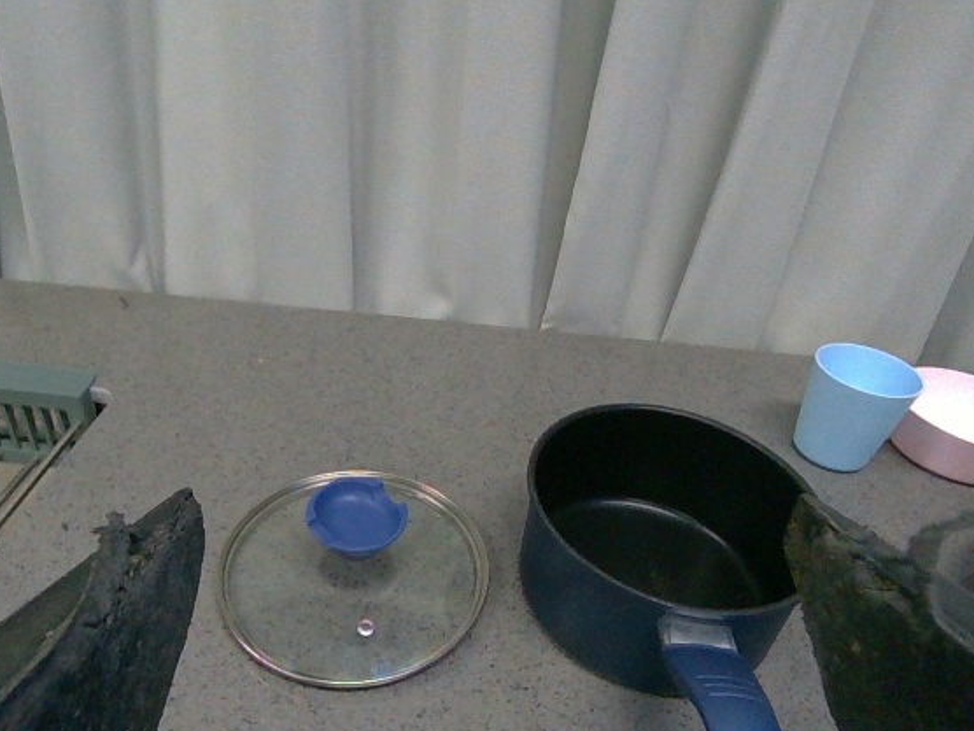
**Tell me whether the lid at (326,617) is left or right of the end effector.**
Left

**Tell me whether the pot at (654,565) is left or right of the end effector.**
Right

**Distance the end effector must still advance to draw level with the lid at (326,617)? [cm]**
About 21.2 cm

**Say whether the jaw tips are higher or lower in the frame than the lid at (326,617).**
Higher

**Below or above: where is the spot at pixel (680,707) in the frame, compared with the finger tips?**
Below

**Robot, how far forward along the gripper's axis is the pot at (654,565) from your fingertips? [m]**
About 0.260 m

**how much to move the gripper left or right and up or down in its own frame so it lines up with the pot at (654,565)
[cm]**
Right 14.1 cm / down 26.4 cm

